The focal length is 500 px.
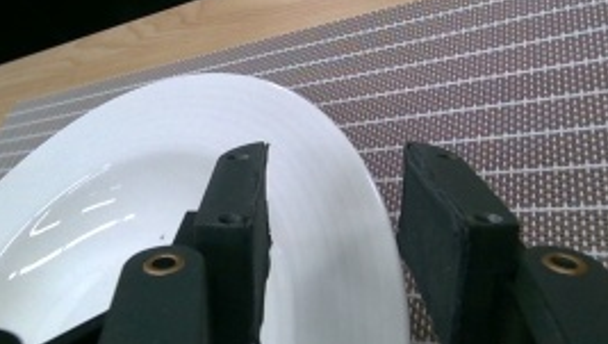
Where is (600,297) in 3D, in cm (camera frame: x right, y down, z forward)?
(3.8, 1.6, 6.5)

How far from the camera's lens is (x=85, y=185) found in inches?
7.68

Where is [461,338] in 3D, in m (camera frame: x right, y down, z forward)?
(0.025, 0.026, 0.078)

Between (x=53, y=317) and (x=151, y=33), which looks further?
(x=151, y=33)

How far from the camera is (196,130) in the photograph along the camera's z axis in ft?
0.562

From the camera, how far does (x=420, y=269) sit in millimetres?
95

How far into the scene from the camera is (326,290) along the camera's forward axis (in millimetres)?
115

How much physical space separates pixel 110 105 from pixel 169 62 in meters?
0.087

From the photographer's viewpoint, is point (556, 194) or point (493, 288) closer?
point (493, 288)

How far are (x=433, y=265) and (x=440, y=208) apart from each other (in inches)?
0.42

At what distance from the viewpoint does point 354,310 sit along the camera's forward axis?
0.349 feet

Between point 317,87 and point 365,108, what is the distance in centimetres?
2.9

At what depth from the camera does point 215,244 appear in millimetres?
73

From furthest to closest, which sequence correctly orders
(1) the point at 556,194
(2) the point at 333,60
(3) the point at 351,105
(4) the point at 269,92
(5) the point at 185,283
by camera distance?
(2) the point at 333,60 > (3) the point at 351,105 > (4) the point at 269,92 > (1) the point at 556,194 > (5) the point at 185,283

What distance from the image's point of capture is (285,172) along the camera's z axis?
14.0 cm

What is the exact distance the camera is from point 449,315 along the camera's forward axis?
0.259ft

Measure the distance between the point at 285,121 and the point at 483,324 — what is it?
0.086 meters

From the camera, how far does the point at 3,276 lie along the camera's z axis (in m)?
0.195

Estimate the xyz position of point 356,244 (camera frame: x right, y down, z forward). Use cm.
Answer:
(1.2, 1.7, 11.4)

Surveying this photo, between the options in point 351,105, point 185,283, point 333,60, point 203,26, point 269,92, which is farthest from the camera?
point 203,26

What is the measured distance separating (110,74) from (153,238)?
0.541 ft

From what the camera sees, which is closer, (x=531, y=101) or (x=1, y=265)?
(x=531, y=101)

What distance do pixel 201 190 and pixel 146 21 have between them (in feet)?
0.660
